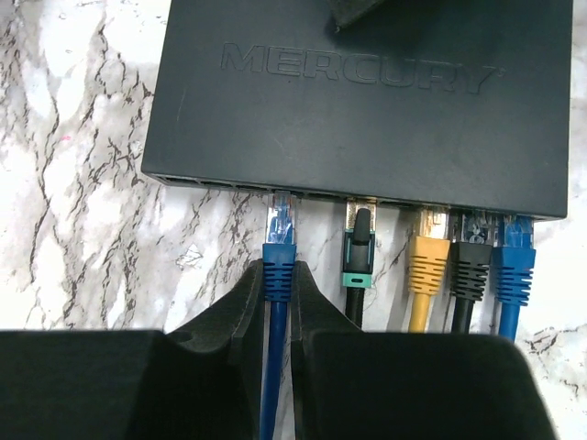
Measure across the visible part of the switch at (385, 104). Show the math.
Actual size ≈ 15.7 cm
Edges: (154, 98), (568, 109)
Size in the image = √((568 - 154)² + (109 - 98)²) = 414 px
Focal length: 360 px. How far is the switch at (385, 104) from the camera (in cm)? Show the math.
Distance = focal length × actual size / size in the image = 360 × 15.7 / 414 = 13.7 cm
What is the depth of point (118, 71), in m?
0.167
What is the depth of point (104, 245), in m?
0.157
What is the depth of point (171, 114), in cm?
13.7
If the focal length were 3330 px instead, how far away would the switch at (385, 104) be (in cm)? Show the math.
Distance = focal length × actual size / size in the image = 3330 × 15.7 / 414 = 126.3 cm
